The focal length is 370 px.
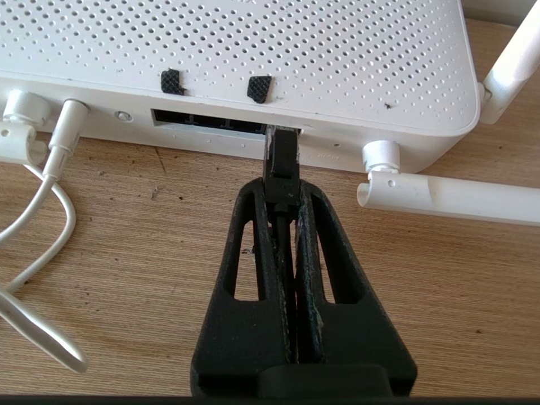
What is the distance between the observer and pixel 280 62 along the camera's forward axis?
0.136m

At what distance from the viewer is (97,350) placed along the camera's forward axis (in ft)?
0.405

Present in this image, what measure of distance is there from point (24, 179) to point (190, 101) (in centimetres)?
7.9

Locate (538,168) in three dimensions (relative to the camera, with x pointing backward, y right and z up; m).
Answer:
(-0.176, 0.124, 0.016)

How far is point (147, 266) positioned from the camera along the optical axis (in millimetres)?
137

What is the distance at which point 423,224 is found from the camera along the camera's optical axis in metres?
0.158

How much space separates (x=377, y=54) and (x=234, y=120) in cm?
6.0

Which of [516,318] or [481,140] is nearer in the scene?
[516,318]

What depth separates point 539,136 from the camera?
18.5 centimetres

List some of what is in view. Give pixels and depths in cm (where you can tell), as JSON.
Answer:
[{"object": "router", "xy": [203, 50], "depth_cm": 13.5}, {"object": "ethernet cable", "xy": [282, 162]}]

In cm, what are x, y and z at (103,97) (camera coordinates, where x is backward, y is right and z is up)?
(-12.8, -5.9, 3.8)

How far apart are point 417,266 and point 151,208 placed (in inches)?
4.32

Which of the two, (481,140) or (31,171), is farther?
(481,140)

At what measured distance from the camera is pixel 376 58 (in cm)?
14.4

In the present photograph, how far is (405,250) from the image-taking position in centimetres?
15.2

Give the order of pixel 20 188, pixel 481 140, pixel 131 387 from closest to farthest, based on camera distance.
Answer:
pixel 131 387 → pixel 20 188 → pixel 481 140

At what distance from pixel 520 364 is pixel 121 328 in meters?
0.146

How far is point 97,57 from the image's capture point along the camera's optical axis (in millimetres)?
128
